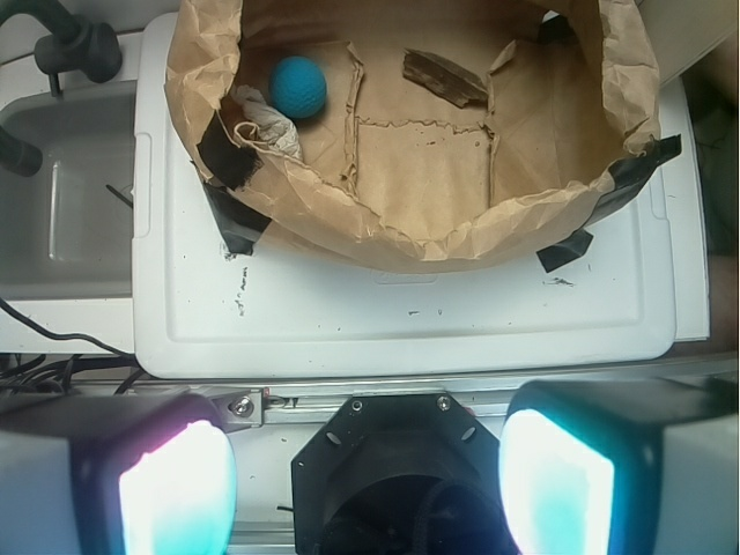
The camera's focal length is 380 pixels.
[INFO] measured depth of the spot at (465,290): 282 mm
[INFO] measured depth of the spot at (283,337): 284 mm
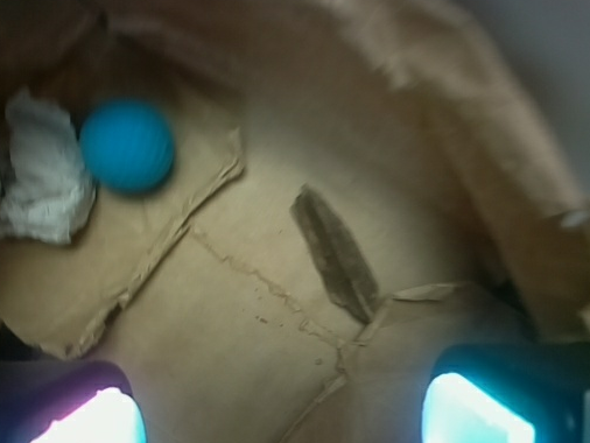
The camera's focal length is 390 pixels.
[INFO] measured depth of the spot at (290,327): 191 mm
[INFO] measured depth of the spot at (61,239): 165 mm
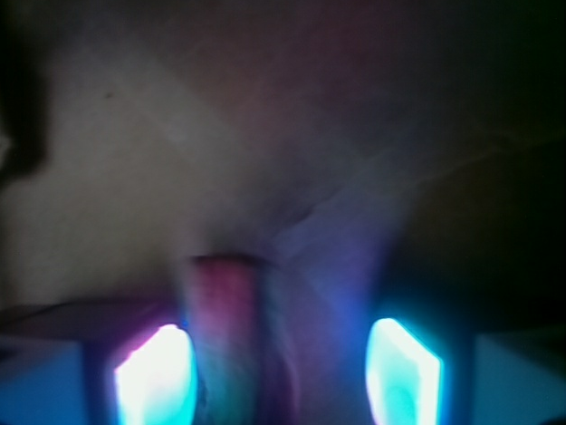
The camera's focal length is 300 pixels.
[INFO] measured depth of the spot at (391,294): 61 mm
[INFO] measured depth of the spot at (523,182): 58 mm
